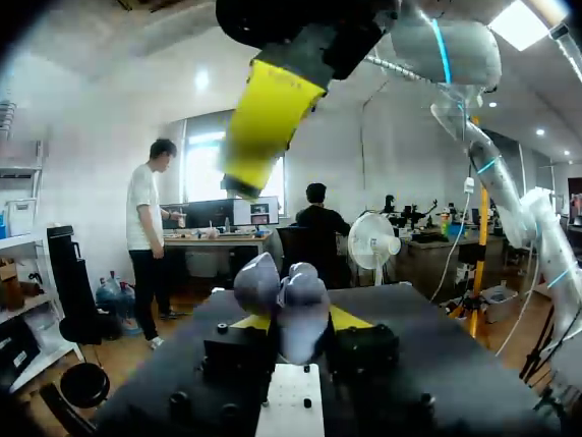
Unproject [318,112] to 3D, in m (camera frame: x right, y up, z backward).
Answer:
(0.381, 1.504, -2.759)

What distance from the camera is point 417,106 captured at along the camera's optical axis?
2530 mm

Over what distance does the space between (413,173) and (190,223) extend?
3145 millimetres

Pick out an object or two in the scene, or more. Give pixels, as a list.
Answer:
- case (289,302)

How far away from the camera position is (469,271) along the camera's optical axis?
126.1 cm

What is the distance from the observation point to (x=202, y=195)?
3.107 metres

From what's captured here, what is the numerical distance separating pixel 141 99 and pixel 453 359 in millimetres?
3406

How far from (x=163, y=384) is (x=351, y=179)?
2872 millimetres

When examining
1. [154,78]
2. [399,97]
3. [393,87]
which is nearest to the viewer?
[154,78]

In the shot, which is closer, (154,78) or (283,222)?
(154,78)

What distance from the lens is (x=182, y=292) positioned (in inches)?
94.01

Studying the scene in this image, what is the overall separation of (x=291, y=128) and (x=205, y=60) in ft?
8.049

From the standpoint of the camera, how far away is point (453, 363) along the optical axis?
0.229 meters

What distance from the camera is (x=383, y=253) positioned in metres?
1.086

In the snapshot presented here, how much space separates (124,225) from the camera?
2.066 metres

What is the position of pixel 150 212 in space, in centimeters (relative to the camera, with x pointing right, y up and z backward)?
(-91.9, 4.8, -117.9)

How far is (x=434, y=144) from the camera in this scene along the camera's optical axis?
2.553 metres

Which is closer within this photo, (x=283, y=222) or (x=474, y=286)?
(x=474, y=286)
